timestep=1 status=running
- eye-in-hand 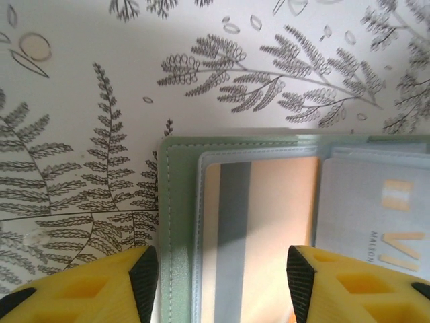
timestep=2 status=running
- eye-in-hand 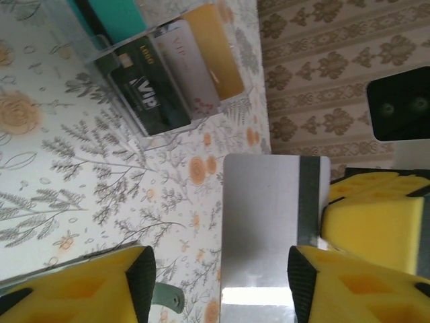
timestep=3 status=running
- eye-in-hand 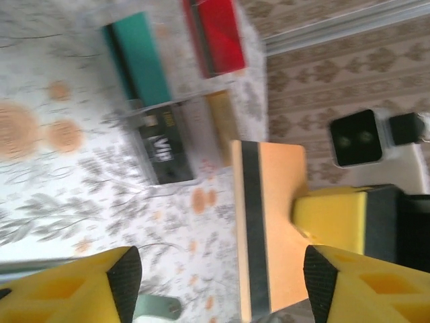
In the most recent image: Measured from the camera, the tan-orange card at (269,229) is 133 mm away.
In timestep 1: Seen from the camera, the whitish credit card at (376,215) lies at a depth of 106 mm.
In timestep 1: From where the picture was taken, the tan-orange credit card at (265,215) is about 111 mm away.
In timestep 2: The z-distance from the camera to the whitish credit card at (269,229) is 108 mm.
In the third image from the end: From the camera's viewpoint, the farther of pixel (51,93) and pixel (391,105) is pixel (391,105).
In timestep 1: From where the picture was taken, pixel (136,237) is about 96 mm away.
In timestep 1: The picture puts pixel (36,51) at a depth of 74 mm.
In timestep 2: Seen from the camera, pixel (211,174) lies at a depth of 394 mm.
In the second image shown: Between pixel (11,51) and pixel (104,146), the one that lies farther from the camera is pixel (104,146).
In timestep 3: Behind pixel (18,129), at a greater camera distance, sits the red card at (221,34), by 90 mm.
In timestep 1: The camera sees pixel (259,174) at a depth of 106 mm.
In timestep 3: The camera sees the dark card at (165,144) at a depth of 285 mm.
